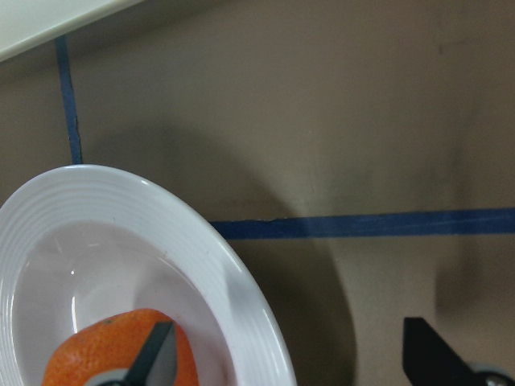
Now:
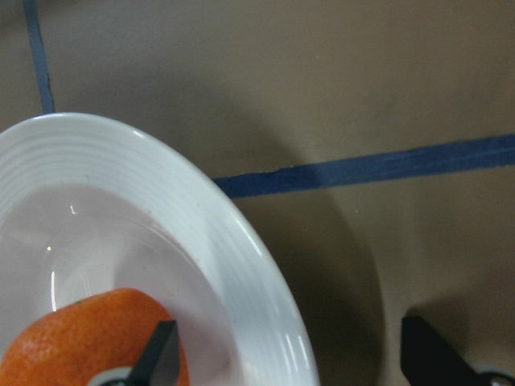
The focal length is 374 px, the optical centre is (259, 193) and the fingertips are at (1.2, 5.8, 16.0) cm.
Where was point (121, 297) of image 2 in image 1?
[149, 317]
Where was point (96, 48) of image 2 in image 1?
[120, 101]
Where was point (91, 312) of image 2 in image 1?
[128, 329]
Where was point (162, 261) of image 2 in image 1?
[173, 288]
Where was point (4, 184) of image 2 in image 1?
[37, 217]
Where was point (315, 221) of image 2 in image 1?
[303, 264]
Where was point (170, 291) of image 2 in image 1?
[179, 313]
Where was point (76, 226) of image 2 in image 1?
[98, 254]
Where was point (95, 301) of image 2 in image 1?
[128, 320]
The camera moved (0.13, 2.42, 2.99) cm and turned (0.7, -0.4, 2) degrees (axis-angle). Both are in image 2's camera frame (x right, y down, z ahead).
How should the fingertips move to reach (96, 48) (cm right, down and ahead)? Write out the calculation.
In image 1: (120, 101)
Lens distortion: small
Without the rotation = (120, 101) rotated by (-0.7, 0.4, -2) degrees = (120, 111)
Parallax in y = 111 − 48 = 63 px
Pixels from centre = 111 − 193 = -82 px
Depth = (focal length × move down − pixels from centre × move ahead) ÷ parallax = (374 × 2.42 − (-82) × 2.99) ÷ 63 = (905.08 − (-245.18)) ÷ 63 = 1150.26 ÷ 63 = 18.3 cm
Right of the camera = (x − centre x) × depth ÷ focal length = (96 − 259) × 18.3 ÷ 374 = -8.0 cm
Down from the camera = (y − centre y) × depth ÷ focal length = (48 − 193) × 18.3 ÷ 374 = -7.1 cm
From the fingertips = (right, down, depth) − fingertips = (-8.0, -7.1, 18.3) − (1.2, 5.8, 16.0) = (-9.2, -12.9, 2.3) cm
Between the fingers? no
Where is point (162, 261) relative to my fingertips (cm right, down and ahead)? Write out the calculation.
In image 1: (173, 288)
Lens distortion: small
Without the rotation = (173, 288) rotated by (-0.7, 0.4, -2) degrees = (179, 296)
Parallax in y = 296 − 261 = 35 px
Pixels from centre = 296 − 193 = 103 px
Depth = (focal length × move down − pixels from centre × move ahead) ÷ parallax = (374 × 2.42 − 103 × 2.99) ÷ 35 = (905.08 − 307.97) ÷ 35 = 597.11 ÷ 35 = 17.1 cm
Right of the camera = (x − centre x) × depth ÷ focal length = (162 − 259) × 17.1 ÷ 374 = -4.4 cm
Down from the camera = (y − centre y) × depth ÷ focal length = (261 − 193) × 17.1 ÷ 374 = 3.1 cm
From the fingertips = (right, down, depth) − fingertips = (-4.4, 3.1, 17.1) − (1.2, 5.8, 16.0) = (-5.6, -2.7, 1.1) cm
Between the fingers? no
